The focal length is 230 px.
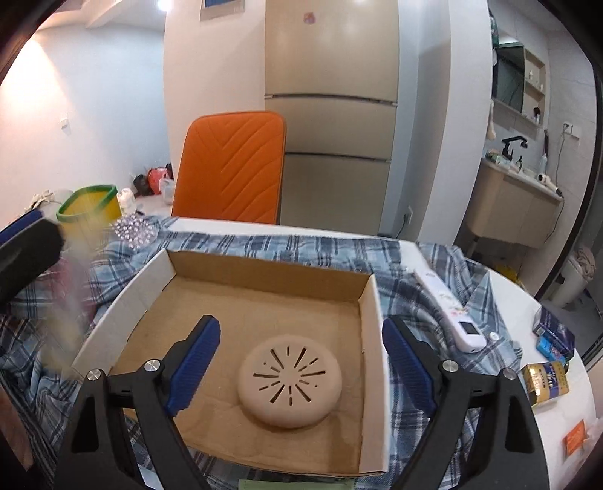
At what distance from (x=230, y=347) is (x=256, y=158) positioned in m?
0.414

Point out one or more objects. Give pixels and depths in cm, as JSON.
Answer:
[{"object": "white remote", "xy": [449, 309], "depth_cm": 19.8}, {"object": "open cardboard box", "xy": [371, 339], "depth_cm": 17.9}, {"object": "round beige soft disc", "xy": [290, 381], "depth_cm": 15.6}]

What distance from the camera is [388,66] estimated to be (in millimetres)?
609

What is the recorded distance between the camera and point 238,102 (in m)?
1.200

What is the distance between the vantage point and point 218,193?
0.567 meters

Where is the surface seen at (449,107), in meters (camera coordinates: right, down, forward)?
(0.643, -0.635, 0.700)

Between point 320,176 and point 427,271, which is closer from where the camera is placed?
point 427,271

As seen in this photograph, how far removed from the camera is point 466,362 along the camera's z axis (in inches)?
5.80

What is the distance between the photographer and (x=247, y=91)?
1151 millimetres

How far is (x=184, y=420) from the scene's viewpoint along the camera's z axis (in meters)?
0.131

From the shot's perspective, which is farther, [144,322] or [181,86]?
[181,86]

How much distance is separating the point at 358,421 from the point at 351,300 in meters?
0.131

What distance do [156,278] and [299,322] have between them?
0.559ft

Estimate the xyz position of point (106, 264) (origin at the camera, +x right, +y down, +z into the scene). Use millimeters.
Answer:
(-274, 15, 239)

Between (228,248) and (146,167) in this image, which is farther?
(146,167)

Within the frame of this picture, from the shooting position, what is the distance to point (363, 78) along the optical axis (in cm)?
66.0

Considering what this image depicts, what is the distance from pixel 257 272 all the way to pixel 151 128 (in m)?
3.247

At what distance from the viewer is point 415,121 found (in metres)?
1.094
